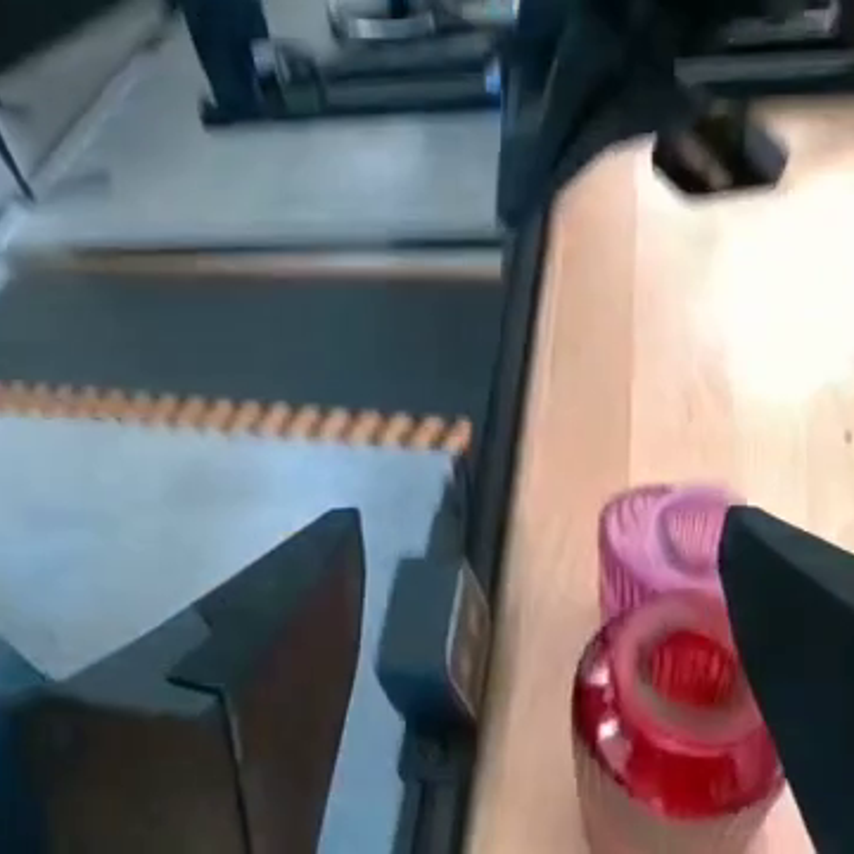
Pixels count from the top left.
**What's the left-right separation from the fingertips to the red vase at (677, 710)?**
right by 33 mm

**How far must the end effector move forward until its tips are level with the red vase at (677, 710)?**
around 28 mm

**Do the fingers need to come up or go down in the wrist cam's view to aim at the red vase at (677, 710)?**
down

